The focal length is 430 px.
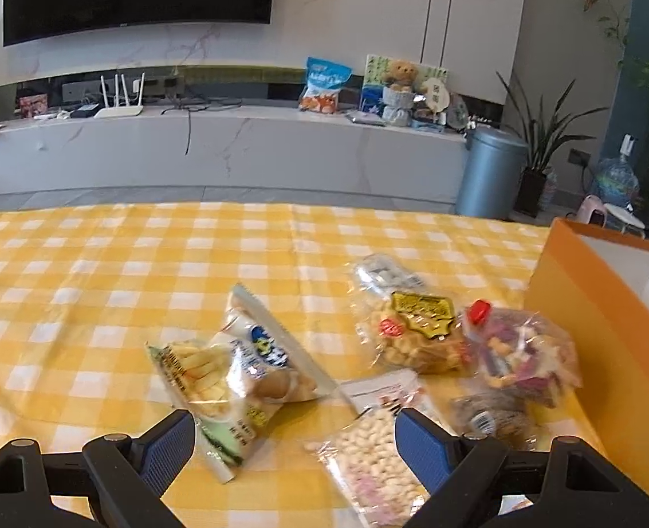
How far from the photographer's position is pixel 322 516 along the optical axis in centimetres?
21.9

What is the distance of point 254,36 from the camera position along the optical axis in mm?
1628

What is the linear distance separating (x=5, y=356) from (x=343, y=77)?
5.706 ft

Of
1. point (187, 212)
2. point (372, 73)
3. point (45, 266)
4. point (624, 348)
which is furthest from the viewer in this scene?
point (372, 73)

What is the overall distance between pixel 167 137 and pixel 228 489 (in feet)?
5.093

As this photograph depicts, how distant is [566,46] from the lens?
175.3 cm

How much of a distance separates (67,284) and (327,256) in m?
0.283

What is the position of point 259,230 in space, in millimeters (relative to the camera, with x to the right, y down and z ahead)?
(-78, -41, 516)

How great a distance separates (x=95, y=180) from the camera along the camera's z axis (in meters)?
1.554

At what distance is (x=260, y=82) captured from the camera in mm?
1743

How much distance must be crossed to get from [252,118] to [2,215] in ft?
3.908

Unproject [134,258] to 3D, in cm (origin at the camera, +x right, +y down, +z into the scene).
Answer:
(-20.4, -1.0, 43.2)

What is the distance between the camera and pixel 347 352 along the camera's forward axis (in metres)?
0.350

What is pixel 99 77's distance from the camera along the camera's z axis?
1.568m

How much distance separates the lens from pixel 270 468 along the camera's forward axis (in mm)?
244

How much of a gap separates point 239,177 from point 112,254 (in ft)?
4.218

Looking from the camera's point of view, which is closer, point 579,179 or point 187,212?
point 187,212

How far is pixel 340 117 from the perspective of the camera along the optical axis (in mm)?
1730

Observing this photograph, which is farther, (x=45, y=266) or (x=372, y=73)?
(x=372, y=73)

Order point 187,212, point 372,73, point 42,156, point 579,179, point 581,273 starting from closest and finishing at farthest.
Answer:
point 581,273 < point 187,212 < point 42,156 < point 372,73 < point 579,179

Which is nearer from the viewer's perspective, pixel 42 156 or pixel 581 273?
pixel 581 273

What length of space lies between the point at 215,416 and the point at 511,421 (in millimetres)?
201

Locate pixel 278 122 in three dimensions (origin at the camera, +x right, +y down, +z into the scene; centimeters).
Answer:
(-16.9, -54.7, 159.3)
